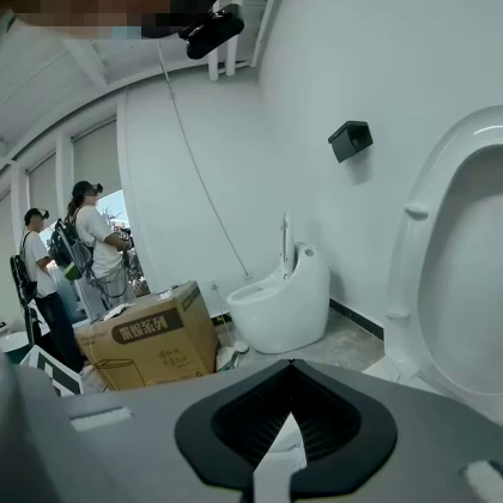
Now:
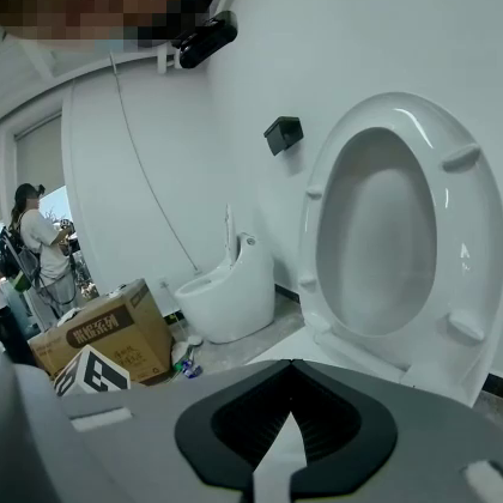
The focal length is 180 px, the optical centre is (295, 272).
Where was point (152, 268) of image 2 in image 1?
[204, 271]
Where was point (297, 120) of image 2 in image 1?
[365, 124]
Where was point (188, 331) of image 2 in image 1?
[234, 335]
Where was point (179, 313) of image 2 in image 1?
[226, 315]
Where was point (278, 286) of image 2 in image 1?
[333, 301]
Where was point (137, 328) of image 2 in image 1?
[185, 332]
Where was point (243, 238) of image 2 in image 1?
[301, 249]
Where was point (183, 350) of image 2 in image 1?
[229, 356]
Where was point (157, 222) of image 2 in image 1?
[212, 226]
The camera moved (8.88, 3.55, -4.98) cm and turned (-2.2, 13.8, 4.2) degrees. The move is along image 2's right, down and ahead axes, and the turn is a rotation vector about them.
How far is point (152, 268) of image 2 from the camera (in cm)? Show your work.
Same point in image 1: (204, 271)
Lens distortion: too large to triangulate
Estimated depth ~ 139.5 cm
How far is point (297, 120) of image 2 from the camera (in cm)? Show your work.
Same point in image 1: (365, 124)
Lens distortion: too large to triangulate
Estimated depth ~ 66.9 cm
